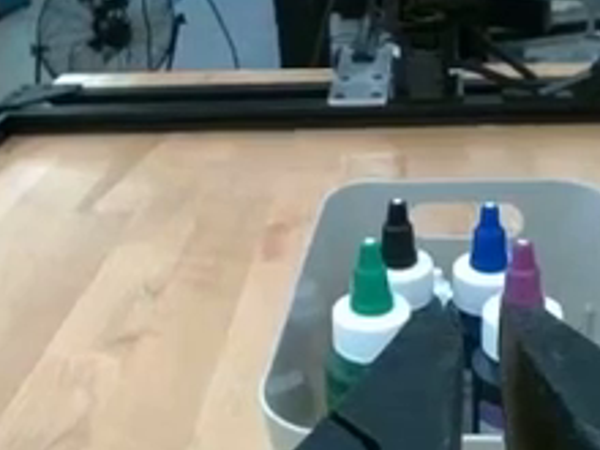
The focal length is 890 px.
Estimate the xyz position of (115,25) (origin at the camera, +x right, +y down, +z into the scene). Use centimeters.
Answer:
(-69.0, -76.0, 340.3)

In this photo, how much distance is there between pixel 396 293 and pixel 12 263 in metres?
0.34

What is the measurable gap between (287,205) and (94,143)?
0.751 feet

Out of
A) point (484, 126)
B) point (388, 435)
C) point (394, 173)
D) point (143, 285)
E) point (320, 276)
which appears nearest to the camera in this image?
point (388, 435)

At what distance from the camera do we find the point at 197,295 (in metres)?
0.54

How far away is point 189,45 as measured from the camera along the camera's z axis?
343.0 centimetres

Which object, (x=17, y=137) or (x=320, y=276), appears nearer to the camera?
(x=320, y=276)

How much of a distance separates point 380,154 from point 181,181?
158 millimetres

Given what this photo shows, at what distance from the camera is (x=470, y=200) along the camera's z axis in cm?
44.6

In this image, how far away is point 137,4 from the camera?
3.40 meters

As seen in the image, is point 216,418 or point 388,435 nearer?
point 388,435

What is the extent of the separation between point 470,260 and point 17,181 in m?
0.48

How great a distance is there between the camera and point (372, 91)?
30.67 inches

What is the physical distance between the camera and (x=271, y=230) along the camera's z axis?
0.60m

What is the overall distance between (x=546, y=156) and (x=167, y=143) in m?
0.32

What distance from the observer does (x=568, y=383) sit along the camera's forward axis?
8.1cm

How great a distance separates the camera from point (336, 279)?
1.400 feet

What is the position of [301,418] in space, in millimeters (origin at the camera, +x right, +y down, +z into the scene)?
(2, 72, 335)

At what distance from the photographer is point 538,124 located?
746 mm

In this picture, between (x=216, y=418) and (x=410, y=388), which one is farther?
(x=216, y=418)

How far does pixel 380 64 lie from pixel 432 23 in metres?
0.10

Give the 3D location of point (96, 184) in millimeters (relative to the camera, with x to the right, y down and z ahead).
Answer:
(-154, -32, 697)

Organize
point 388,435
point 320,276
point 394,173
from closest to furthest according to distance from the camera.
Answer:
point 388,435 < point 320,276 < point 394,173
